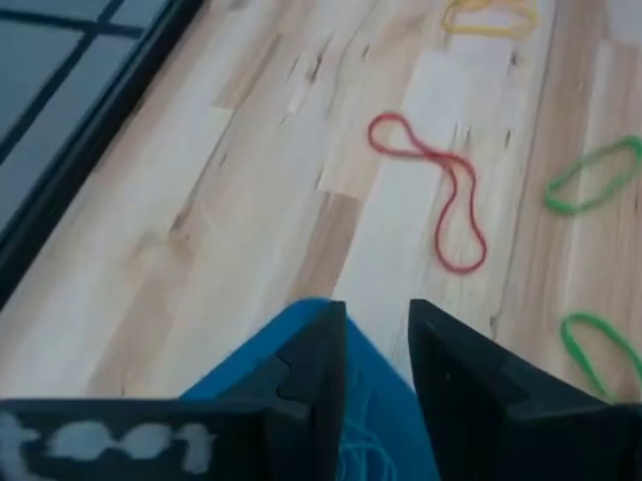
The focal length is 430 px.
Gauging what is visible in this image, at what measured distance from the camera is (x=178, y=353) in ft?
0.90

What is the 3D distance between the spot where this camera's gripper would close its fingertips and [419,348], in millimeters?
19

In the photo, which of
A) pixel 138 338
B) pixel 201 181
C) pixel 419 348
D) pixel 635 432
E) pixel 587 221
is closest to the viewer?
pixel 635 432

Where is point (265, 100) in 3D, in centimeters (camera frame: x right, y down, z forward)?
(-4.5, -11.5, 35.9)

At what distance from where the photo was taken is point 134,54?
0.40 m

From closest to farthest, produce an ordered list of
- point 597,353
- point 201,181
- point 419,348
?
point 419,348
point 597,353
point 201,181

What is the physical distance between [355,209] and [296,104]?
11.2cm

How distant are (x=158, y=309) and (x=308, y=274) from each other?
103mm

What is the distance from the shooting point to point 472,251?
0.27m

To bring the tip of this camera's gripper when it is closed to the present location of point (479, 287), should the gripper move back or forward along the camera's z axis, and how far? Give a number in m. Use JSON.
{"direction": "forward", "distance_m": 0.147}

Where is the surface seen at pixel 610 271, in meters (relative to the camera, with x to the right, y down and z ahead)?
(0.170, 0.018, 0.244)

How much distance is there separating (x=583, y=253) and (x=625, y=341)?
2.15 inches

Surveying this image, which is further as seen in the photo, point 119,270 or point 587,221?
point 119,270

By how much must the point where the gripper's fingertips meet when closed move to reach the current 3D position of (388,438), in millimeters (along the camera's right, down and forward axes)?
(20, 84, 114)

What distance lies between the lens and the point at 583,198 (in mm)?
268

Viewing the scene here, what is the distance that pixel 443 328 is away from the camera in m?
0.09

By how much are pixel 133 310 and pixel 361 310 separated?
0.15 m

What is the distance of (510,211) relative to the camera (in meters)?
0.27

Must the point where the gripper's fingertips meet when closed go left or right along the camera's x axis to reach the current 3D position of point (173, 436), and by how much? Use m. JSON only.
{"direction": "left", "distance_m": 0.027}

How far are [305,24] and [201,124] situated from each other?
0.14 meters

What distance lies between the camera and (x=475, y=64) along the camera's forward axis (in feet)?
1.10

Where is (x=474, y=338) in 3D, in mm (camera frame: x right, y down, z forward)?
(29, 19, 81)

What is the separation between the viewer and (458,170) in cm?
29.5

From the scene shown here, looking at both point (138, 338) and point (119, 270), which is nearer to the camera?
point (138, 338)

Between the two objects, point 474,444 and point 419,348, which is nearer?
point 474,444

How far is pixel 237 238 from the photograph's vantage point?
30.5 centimetres

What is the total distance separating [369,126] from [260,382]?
0.940ft
